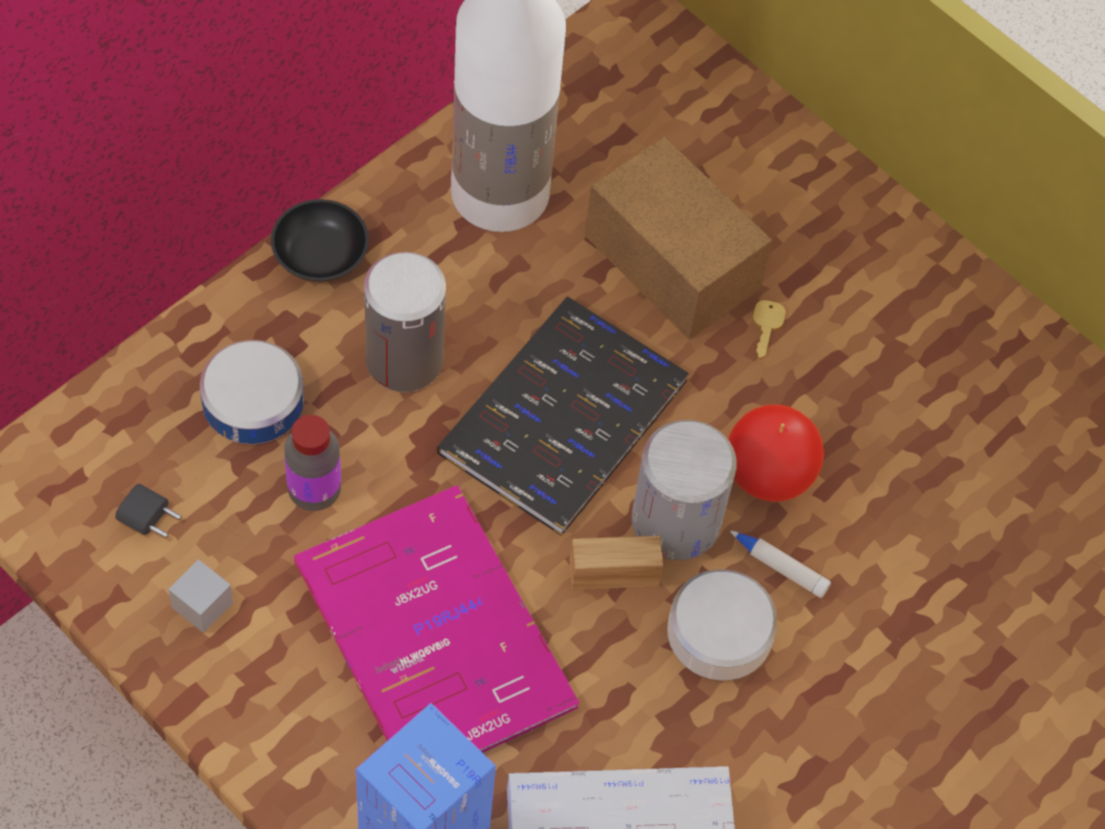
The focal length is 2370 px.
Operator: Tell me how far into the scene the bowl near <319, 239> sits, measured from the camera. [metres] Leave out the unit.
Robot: 2.07
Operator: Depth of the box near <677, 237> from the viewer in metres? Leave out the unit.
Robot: 2.00
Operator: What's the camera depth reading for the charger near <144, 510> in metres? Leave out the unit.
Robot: 1.91
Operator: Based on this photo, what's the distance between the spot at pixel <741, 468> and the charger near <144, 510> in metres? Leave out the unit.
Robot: 0.48
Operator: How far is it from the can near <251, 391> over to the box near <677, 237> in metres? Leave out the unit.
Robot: 0.38
